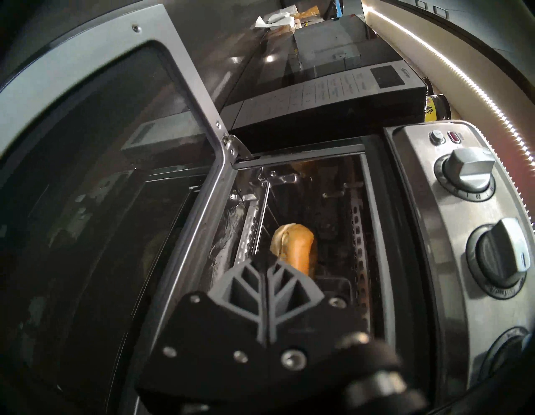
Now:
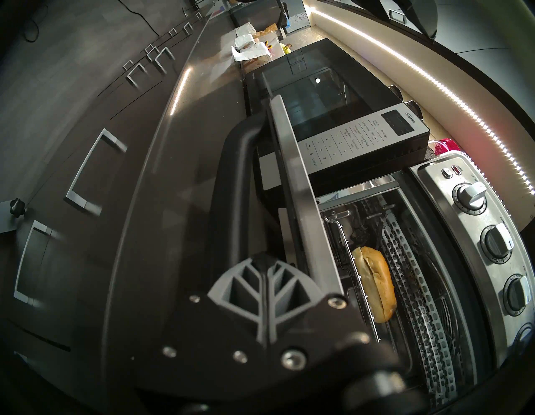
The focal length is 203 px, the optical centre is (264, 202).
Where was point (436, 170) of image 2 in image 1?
[420, 131]
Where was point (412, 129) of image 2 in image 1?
[402, 83]
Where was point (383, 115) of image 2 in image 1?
[372, 70]
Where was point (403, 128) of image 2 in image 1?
[390, 82]
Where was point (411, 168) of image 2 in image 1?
[386, 129]
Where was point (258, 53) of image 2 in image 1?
[282, 23]
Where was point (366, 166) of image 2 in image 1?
[331, 125]
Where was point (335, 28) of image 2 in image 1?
[388, 27]
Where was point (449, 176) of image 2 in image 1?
[439, 140]
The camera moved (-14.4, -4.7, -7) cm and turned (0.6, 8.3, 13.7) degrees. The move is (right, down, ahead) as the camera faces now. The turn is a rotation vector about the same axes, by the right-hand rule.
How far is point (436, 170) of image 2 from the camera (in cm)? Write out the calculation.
In image 1: (420, 131)
Lens distortion: too large to triangulate
Depth by eye ≈ 25.7 cm
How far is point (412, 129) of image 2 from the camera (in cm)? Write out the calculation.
In image 1: (402, 83)
Lens distortion: too large to triangulate
Depth by eye ≈ 29.2 cm
